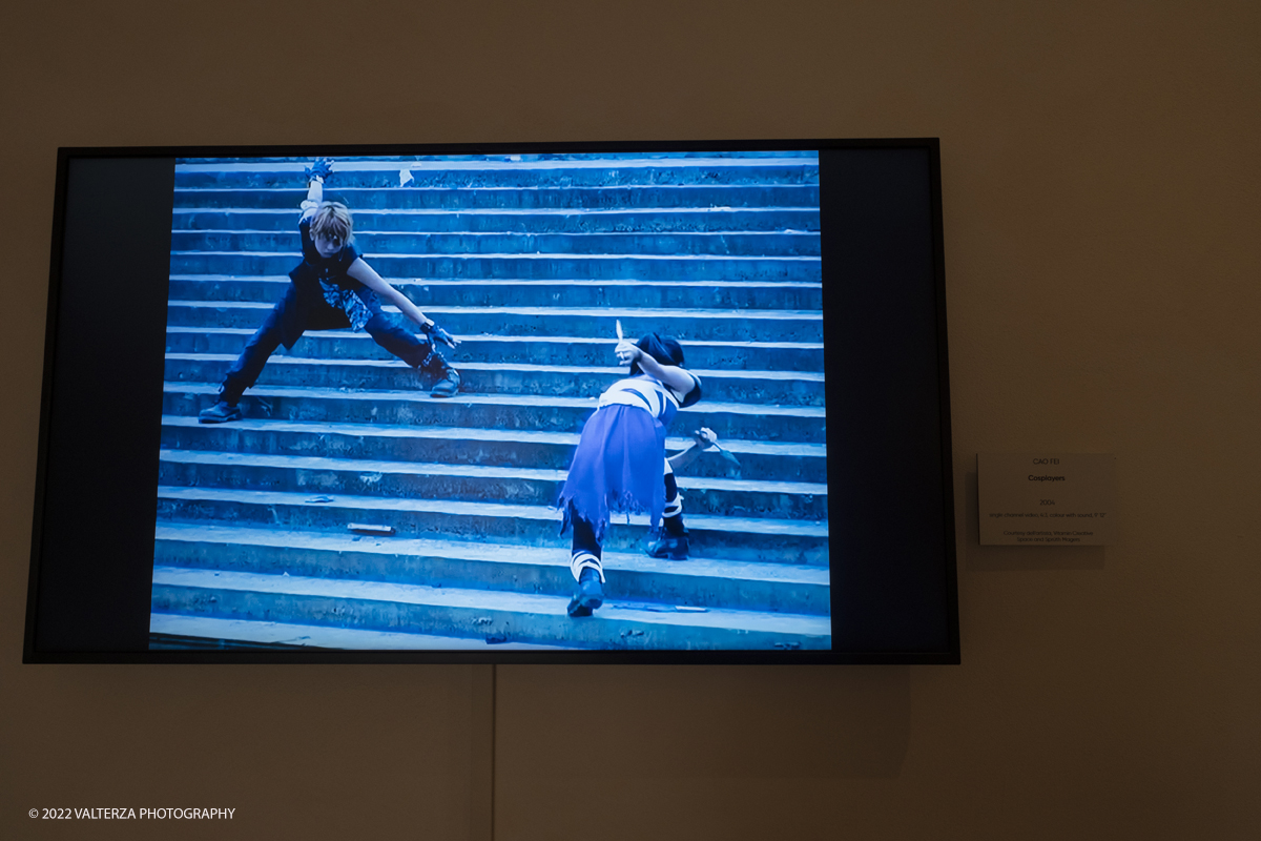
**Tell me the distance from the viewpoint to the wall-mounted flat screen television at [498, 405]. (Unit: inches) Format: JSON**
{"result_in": 45.4}

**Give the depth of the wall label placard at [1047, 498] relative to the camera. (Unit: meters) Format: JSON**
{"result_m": 1.164}

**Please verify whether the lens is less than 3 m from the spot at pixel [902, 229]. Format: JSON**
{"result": true}

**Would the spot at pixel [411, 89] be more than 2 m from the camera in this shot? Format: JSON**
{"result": false}

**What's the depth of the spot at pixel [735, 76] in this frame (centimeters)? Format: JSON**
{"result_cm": 123.3}

